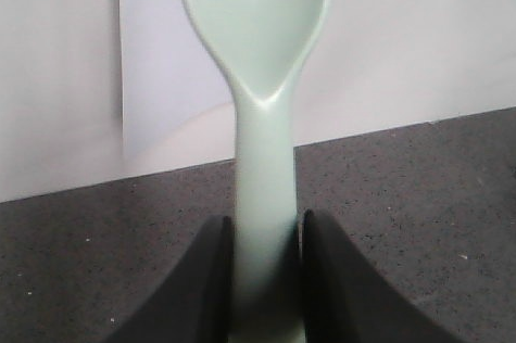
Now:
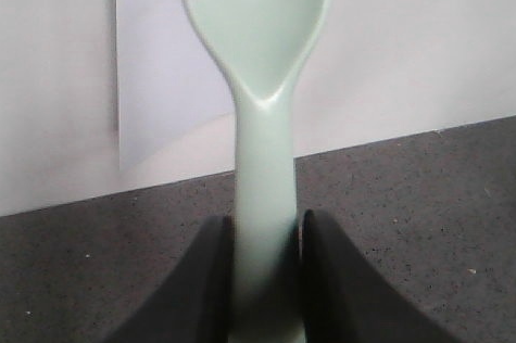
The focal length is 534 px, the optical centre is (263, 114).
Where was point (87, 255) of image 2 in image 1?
[87, 239]
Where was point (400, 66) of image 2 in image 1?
[394, 57]
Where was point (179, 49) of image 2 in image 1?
[177, 36]
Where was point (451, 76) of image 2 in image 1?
[444, 67]
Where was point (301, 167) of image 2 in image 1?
[298, 157]
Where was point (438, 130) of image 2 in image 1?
[432, 122]
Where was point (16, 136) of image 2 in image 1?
[19, 121]
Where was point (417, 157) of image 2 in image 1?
[411, 148]
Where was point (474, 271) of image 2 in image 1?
[465, 257]
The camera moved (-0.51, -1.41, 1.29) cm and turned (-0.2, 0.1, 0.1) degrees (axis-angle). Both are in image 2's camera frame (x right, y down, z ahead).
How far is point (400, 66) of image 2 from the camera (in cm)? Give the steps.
In image 1: (394, 57)
Lens distortion: small
With the camera's turn undone = (394, 57) rotated by (0.2, -0.1, -0.1) degrees = (393, 55)
Shift in y = 55 - 66 = -11 px
Pixels from centre = 55 - 114 = -59 px
Depth = (focal length * move down - pixels from centre * move ahead) / shift = (534 * (-1.41) - (-59) * 1.29) / (-11) = (-752.94 - (-76.11)) / (-11) = -676.83 / (-11) = 61.5 cm
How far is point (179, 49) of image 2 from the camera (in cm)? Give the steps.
In image 1: (177, 36)
Lens distortion: small
With the camera's turn undone = (177, 36) rotated by (0.2, -0.1, -0.1) degrees = (176, 34)
Shift in y = 34 - 49 = -15 px
Pixels from centre = 34 - 114 = -80 px
Depth = (focal length * move down - pixels from centre * move ahead) / shift = (534 * (-1.41) - (-80) * 1.29) / (-15) = (-752.94 - (-103.2)) / (-15) = -649.74 / (-15) = 43.3 cm
